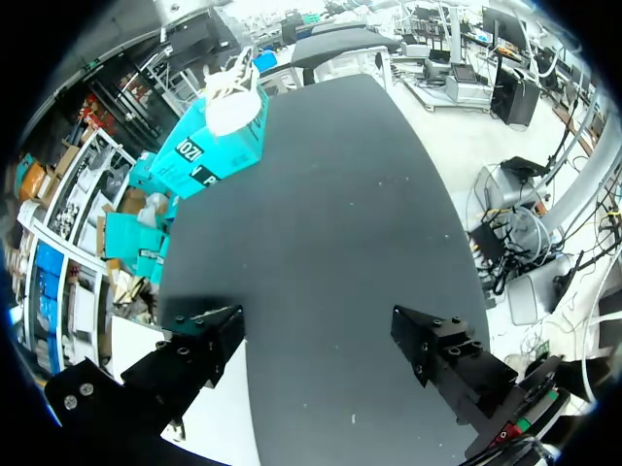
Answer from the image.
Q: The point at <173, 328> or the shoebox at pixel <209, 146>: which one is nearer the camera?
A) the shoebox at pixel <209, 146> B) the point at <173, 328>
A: B)
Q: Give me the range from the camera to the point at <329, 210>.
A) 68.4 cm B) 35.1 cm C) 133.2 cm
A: B)
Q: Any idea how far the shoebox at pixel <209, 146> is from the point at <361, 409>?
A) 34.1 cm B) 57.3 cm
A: B)
